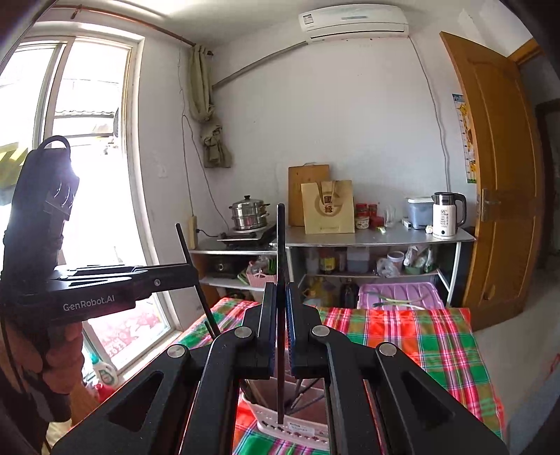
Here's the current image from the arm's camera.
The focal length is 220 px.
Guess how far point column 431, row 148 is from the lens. 1134 mm
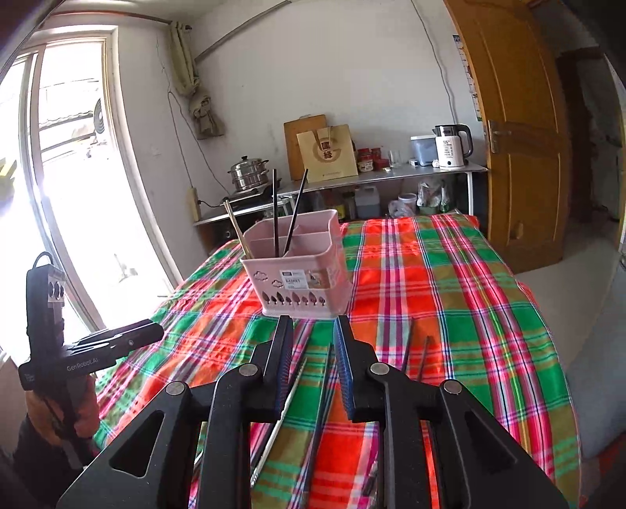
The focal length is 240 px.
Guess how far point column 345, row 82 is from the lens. 1278 mm
